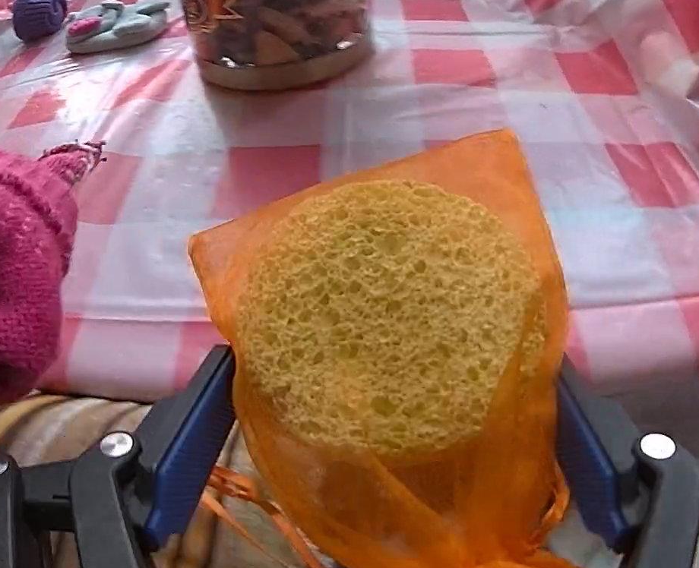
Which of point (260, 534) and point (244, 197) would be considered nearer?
point (260, 534)

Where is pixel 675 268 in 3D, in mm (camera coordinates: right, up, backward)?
(161, 3, -192)

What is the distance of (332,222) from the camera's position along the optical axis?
0.12 metres

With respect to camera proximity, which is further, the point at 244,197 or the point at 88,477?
the point at 244,197

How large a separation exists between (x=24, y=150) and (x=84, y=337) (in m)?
0.19

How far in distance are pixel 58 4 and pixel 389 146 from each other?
465 millimetres

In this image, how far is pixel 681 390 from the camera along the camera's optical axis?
7.15 inches

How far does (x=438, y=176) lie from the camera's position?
127 mm

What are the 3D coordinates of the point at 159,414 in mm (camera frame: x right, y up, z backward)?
(-40, -28, -90)

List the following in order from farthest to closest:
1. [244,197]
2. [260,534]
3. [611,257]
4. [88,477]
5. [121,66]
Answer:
1. [121,66]
2. [244,197]
3. [611,257]
4. [260,534]
5. [88,477]

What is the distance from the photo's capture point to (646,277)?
7.51 inches

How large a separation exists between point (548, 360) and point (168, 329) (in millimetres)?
157

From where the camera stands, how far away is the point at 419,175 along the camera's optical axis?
128mm

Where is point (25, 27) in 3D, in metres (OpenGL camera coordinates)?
(-0.392, 0.281, -0.388)

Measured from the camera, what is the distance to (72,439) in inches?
5.36

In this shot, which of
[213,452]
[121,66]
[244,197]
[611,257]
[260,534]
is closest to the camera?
[213,452]

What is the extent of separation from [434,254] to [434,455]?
49 mm

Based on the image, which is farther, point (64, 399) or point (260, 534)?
point (64, 399)

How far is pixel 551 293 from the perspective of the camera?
0.10 metres

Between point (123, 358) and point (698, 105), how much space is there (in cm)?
35.4

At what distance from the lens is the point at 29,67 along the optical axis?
1.205 ft

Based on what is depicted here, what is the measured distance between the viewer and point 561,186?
22.6 cm

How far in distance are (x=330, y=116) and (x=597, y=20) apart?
22.9 centimetres
